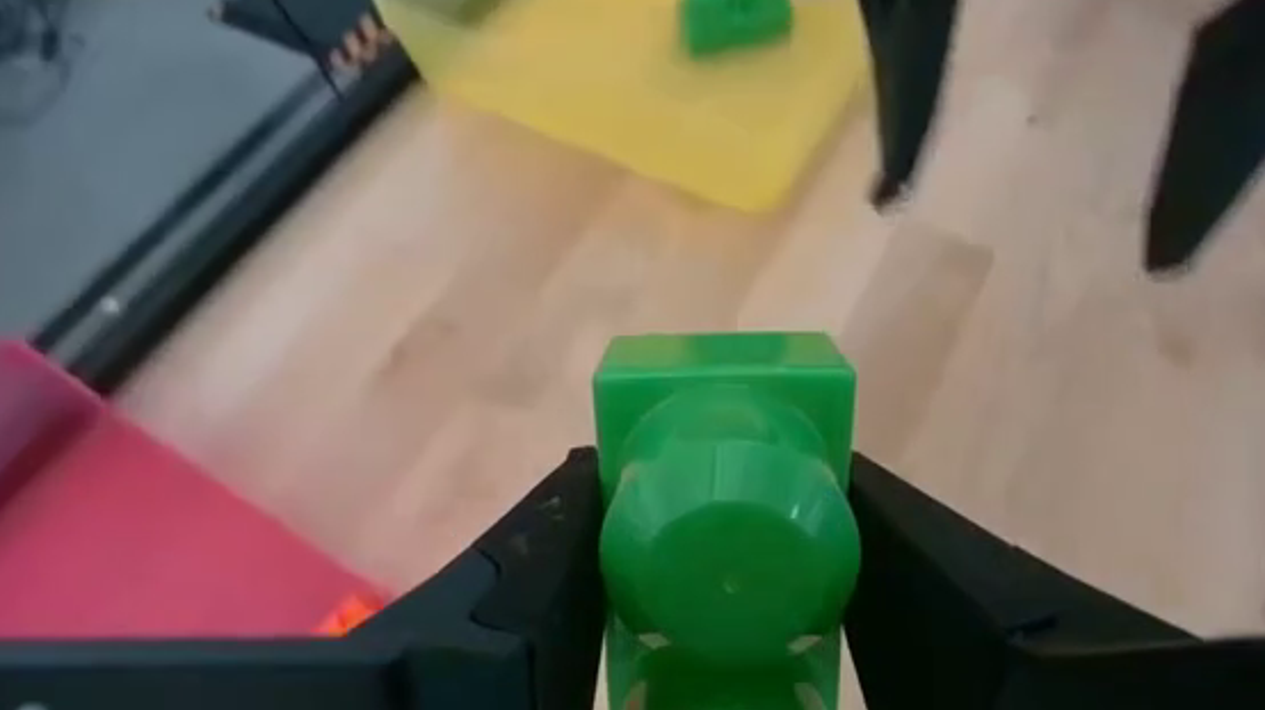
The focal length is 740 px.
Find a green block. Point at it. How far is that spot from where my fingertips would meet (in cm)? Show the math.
Where the fingertips would meet: at (713, 501), depth ≈ 11.0 cm
Green block: at (722, 407), depth ≈ 9.1 cm
Forward = object depth - fingertip depth = 9.1 - 11.0 = -1.9 cm
Right of the fingertips ≈ -0.1 cm
Down from the fingertips ≈ -1.5 cm
Straight-line distance = √(forward² + right² + down²) = √((-1.9)² + (-0.1)² + (-1.5)²) = 2.4 cm
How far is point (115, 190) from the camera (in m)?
1.674
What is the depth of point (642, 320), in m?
0.360
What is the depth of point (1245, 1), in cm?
16.0
